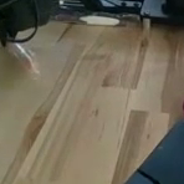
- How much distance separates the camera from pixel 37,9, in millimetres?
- ~488 mm.
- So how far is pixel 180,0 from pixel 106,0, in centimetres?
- ~11.8 cm.
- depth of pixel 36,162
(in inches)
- ~15.8 in.
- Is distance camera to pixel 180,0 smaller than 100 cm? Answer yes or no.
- Yes.
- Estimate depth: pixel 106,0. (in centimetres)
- ~63.6 cm.
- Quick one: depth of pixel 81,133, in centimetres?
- ~43.0 cm.
